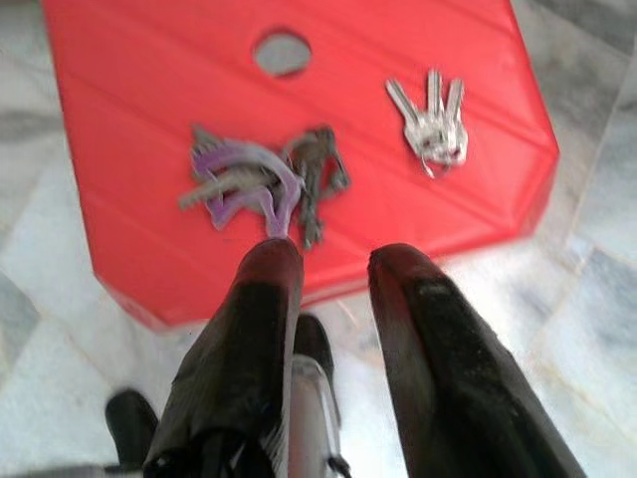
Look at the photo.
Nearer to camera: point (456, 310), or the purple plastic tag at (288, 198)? point (456, 310)
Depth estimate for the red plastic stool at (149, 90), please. 23.8 centimetres
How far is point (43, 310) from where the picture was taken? 68.3 centimetres
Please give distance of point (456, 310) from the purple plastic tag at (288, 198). 14.9 centimetres
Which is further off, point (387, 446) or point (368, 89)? point (387, 446)
